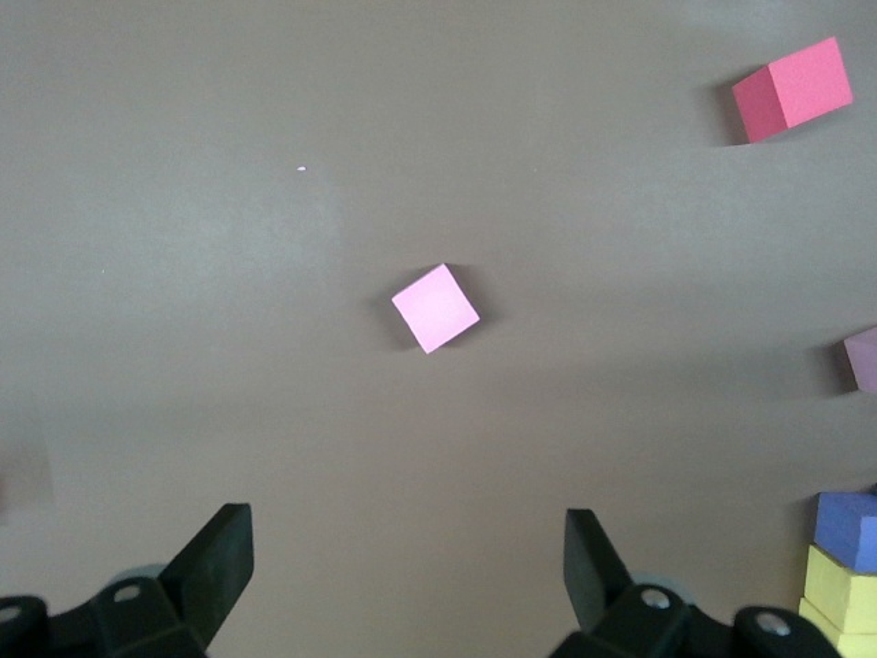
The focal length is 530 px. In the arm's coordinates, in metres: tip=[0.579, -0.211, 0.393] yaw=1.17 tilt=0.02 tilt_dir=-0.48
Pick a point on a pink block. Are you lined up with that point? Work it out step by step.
Pink block: at (436, 307)
Where the gripper would land: (434, 353)
Offset right in the image ≈ 0.004 m
Offset up in the image ≈ 0.052 m
Image right, in the arm's axes = (cos(yaw), sin(yaw)) = (cos(1.17), sin(1.17)) = (0.390, 0.921)
Image up, in the arm's axes = (-sin(yaw), cos(yaw)) = (-0.921, 0.390)
Move = offset right × image right + offset up × image up = 0.004 × (0.390, 0.921) + 0.052 × (-0.921, 0.390) = (-0.046, 0.024) m
Goal = tip + move = (0.579, -0.211) + (-0.046, 0.024) = (0.533, -0.187) m
Length of the move = √((-0.046)² + 0.024²) = 0.052 m
Lined up (within 0.02 m)? 0.052 ≥ 0.02, so no
